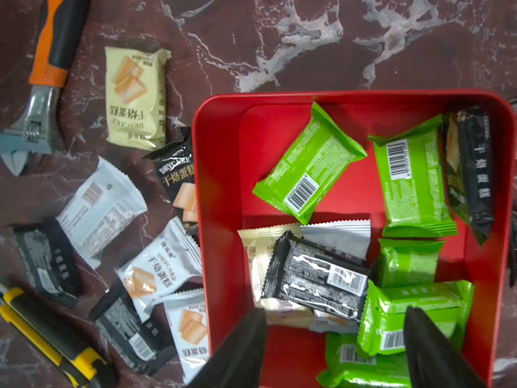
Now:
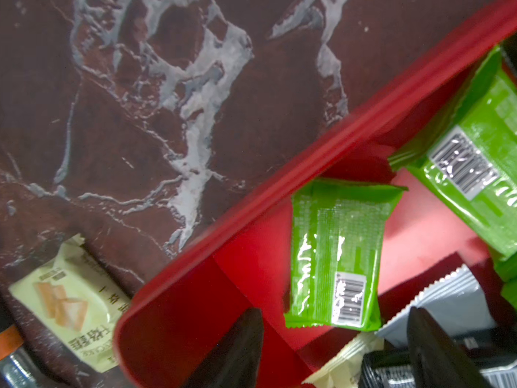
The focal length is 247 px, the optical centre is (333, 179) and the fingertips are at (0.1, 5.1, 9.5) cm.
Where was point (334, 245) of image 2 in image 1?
[315, 157]
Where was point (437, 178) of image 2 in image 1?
[384, 158]
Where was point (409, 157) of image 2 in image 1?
[378, 139]
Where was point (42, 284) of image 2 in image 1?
[130, 60]
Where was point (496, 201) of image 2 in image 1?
[402, 189]
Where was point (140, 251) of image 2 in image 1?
[196, 89]
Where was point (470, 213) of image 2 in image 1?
[388, 187]
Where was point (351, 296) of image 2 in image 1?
[304, 192]
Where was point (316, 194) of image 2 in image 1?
[324, 124]
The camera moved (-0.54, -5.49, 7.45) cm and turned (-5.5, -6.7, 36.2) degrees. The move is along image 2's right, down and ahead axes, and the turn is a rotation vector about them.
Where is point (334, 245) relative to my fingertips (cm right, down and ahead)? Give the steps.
Same point in image 1: (315, 157)
Lens distortion: small
Without the rotation = (315, 157) rotated by (5.5, 6.7, -36.2) degrees = (325, 141)
Parallax in y = 141 − 245 = -104 px
Pixels from centre = 141 − 179 = -38 px
Depth = (focal length × move down − pixels from centre × move ahead) / parallax = (247 × (-5.49) − (-38) × 7.45) / (-104) = (-1356.03 − (-283.1)) / (-104) = -1072.93 / (-104) = 10.3 cm
Right of the camera ≈ 0.0 cm
Down from the camera ≈ 2.6 cm
Offset = (right, down, depth) − fingertips = (0.0, 2.6, 10.3) − (0.1, 5.1, 9.5) = (-0.1, -2.5, 0.8) cm
Would closing now pinch that exact spot? no
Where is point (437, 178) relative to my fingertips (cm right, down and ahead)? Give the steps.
Same point in image 1: (384, 158)
Lens distortion: small
Without the rotation = (384, 158) rotated by (5.5, 6.7, -36.2) degrees = (383, 98)
Parallax in y = 98 − 178 = -80 px
Pixels from centre = 98 − 179 = -81 px
Depth = (focal length × move down − pixels from centre × move ahead) / parallax = (247 × (-5.49) − (-81) × 7.45) / (-80) = (-1356.03 − (-603.45)) / (-80) = -752.58 / (-80) = 9.4 cm
Right of the camera = (x − centre x) × depth / focal length = (437 − 333) × 9.4 / 247 = 4.0 cm
Down from the camera = (y − centre y) × depth / focal length = (178 − 179) × 9.4 / 247 = 0.0 cm
Offset = (right, down, depth) − fingertips = (4.0, 0.0, 9.4) − (0.1, 5.1, 9.5) = (3.9, -5.1, -0.1) cm
Would closing now pinch that exact spot? no
